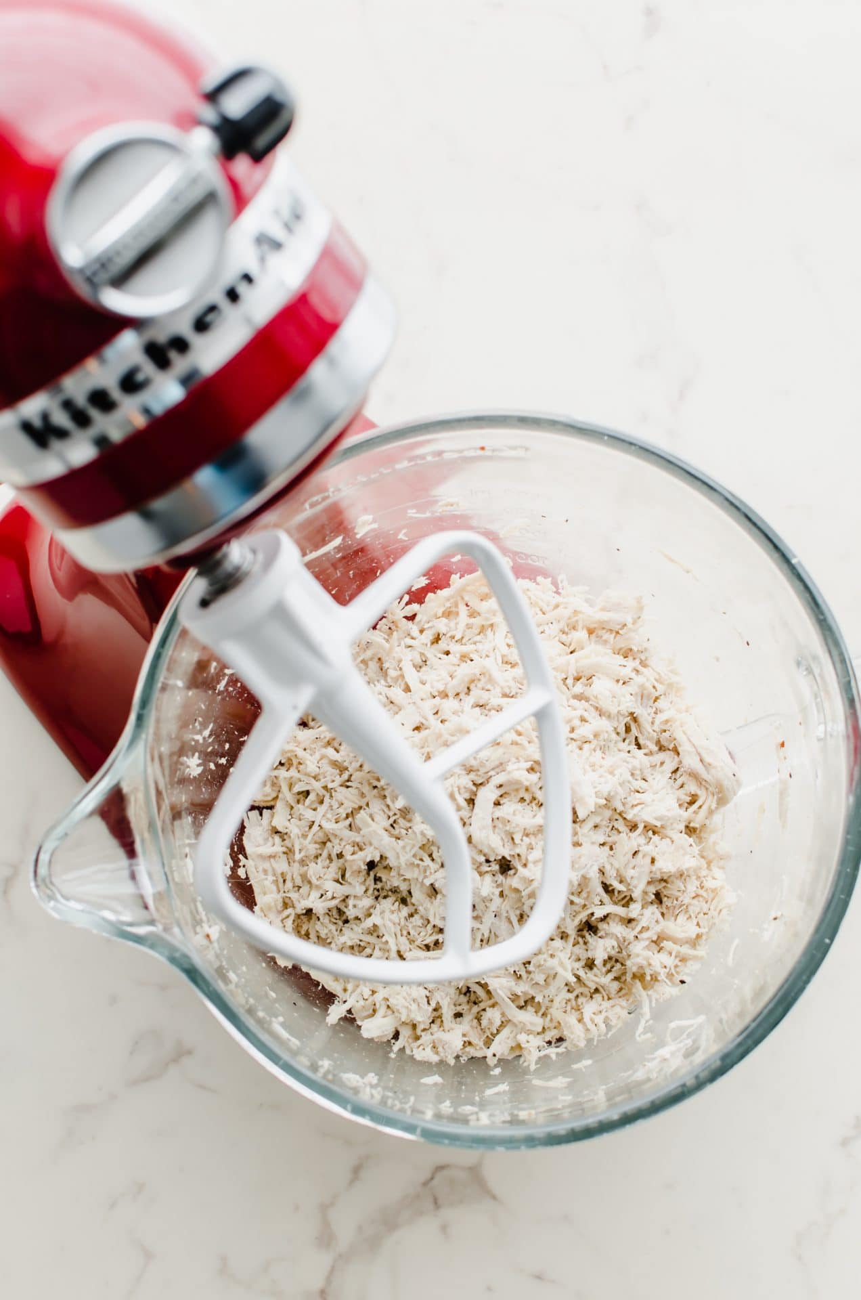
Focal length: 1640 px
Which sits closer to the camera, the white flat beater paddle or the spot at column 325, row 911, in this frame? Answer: white flat beater paddle
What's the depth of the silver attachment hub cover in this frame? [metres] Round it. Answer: 0.41
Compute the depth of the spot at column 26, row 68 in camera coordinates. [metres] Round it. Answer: 0.41
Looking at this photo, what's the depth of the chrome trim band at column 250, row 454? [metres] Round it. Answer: 0.45
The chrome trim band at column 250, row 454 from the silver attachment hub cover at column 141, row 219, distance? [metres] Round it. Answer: 0.07
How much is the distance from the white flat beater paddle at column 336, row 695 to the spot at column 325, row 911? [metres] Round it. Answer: 0.17
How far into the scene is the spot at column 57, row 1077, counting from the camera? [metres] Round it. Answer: 0.76
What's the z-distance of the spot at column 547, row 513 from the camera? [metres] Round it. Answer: 0.73
